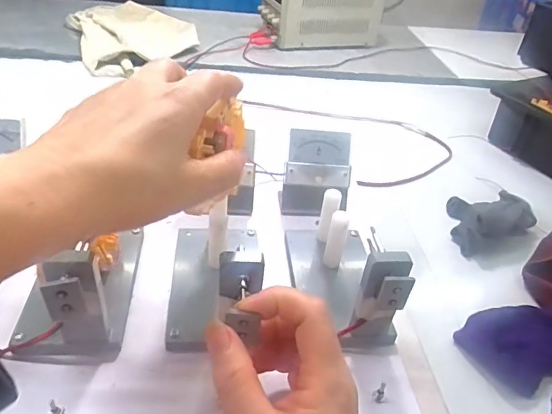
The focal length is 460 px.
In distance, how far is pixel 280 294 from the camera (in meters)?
0.247

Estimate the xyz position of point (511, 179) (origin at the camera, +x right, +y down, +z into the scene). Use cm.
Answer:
(36.5, -4.3, 70.0)

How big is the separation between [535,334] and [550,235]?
188mm

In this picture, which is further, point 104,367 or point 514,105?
point 514,105

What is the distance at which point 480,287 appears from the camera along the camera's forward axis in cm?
50.2

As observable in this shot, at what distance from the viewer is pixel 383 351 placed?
0.335 meters

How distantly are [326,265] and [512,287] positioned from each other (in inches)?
9.91

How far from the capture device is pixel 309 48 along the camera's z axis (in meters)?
1.038

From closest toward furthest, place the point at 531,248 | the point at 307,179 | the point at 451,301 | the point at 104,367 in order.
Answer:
the point at 104,367 → the point at 307,179 → the point at 451,301 → the point at 531,248

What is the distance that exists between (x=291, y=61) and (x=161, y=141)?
833 millimetres

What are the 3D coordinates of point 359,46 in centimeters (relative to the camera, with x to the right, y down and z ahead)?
(20.1, -38.6, 109.7)

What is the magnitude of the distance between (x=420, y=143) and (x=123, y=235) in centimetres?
52.4

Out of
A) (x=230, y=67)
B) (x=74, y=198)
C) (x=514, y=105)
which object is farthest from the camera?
(x=230, y=67)

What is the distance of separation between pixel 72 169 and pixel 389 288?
0.192 m

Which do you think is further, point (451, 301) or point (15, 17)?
point (15, 17)

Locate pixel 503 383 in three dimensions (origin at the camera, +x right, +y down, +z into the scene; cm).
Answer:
(19.9, 15.4, 39.6)

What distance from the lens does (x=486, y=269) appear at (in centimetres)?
52.2

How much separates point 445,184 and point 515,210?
0.131 metres

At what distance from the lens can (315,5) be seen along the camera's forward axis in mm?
1003

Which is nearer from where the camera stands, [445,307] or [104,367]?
[104,367]

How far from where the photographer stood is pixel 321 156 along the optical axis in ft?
1.446

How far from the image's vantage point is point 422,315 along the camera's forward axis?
0.464m

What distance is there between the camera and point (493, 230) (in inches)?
20.87
